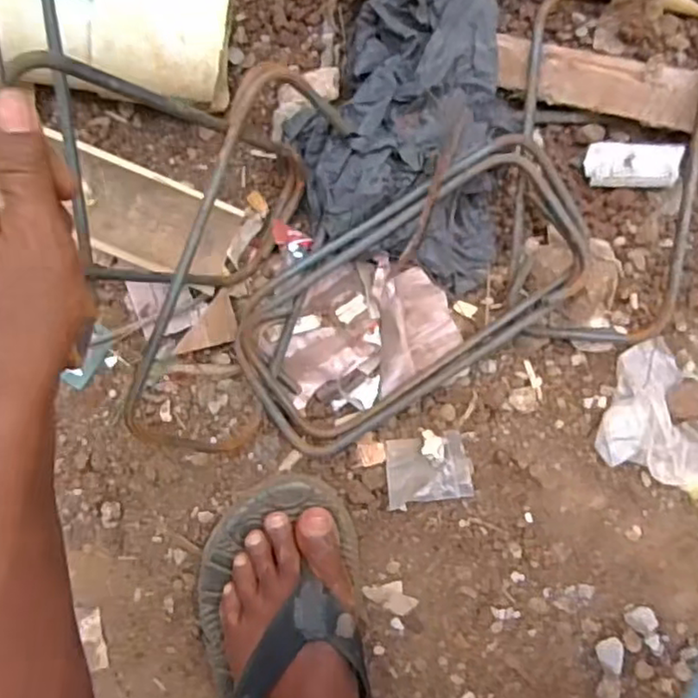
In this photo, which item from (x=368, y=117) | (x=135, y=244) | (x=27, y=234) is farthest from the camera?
(x=135, y=244)

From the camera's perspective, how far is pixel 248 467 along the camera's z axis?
0.49 meters

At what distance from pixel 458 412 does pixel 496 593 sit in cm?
13.7

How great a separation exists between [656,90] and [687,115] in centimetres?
2.7

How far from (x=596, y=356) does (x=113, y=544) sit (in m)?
0.39

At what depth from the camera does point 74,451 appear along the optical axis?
1.588 ft

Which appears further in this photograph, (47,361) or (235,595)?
(235,595)

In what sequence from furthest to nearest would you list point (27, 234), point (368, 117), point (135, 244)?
point (135, 244)
point (368, 117)
point (27, 234)

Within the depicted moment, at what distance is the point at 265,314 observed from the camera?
0.44m

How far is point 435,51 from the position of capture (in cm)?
44.4

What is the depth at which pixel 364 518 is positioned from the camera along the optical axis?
50.4 cm

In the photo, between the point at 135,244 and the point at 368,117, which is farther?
the point at 135,244

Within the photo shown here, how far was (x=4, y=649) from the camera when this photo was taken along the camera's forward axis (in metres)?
0.23

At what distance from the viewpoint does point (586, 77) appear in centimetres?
47.8

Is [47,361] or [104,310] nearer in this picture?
[47,361]

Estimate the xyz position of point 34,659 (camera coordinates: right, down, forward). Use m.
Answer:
(-0.116, 0.114, 0.236)

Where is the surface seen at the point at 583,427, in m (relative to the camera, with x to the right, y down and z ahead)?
(0.166, 0.055, 0.506)

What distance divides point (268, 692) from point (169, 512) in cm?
13.9

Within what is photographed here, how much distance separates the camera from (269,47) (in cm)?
49.3

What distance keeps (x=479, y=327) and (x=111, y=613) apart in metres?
0.35

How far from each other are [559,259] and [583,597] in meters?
0.25

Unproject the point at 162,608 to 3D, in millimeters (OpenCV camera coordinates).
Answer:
(-145, 197, 501)

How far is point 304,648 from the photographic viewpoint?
0.45 m
